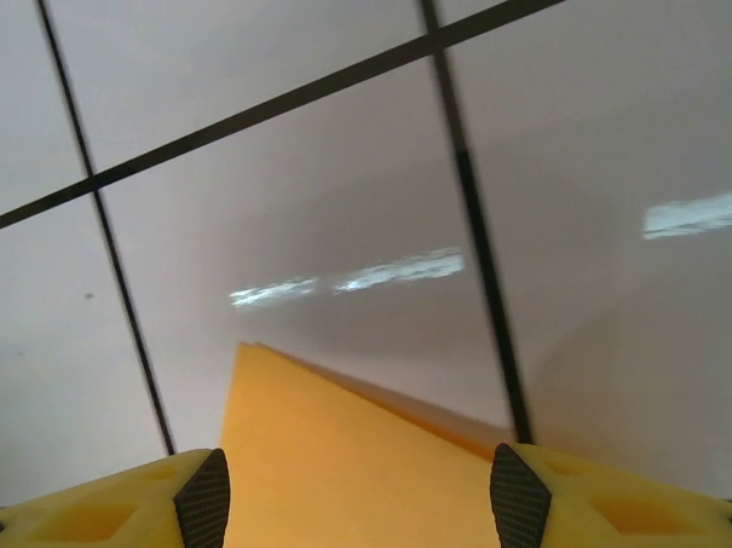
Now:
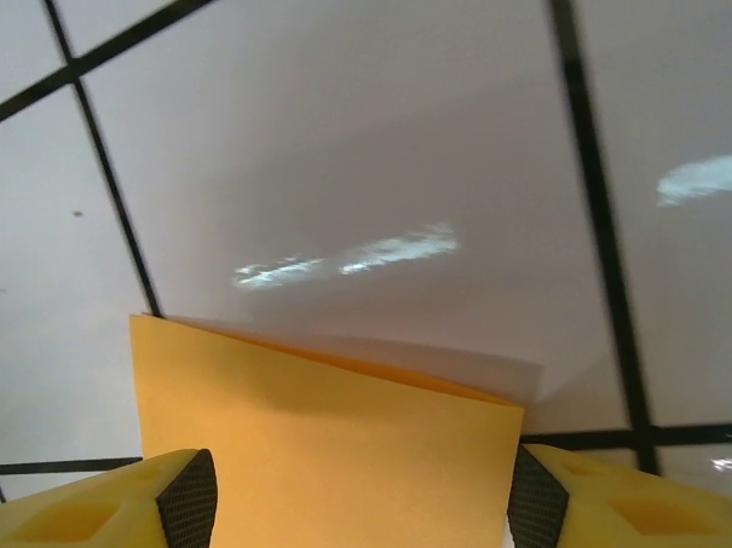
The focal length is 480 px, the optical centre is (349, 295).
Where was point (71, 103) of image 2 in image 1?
[89, 207]
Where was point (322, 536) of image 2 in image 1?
out of view
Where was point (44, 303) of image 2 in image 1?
[53, 365]
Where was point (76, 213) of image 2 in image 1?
[88, 295]
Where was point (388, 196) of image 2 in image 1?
[336, 302]
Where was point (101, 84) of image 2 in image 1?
[116, 191]
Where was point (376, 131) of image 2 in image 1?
[327, 252]
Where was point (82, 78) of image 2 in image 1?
[101, 189]
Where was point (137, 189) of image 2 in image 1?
[138, 279]
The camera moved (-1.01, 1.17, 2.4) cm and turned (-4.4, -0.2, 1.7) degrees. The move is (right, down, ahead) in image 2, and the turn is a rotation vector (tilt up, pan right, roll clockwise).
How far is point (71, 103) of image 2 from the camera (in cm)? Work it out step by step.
In image 1: (89, 207)
Lens distortion: small
With the camera's turn undone = (89, 207) rotated by (4.4, 0.2, -1.7) degrees = (84, 176)
Shift in y = 176 - 103 = 73 px
Pixels from centre = 176 - 295 = -119 px
Depth = (focal length × move down - pixels from centre × move ahead) / shift = (480 × 1.17 - (-119) × 2.4) / 73 = (561.6 - (-285.6)) / 73 = 847.2 / 73 = 11.6 cm
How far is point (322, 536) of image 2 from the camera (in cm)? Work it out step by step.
In image 1: out of view, so can't triangulate
Estimated depth ≈ 11.5 cm
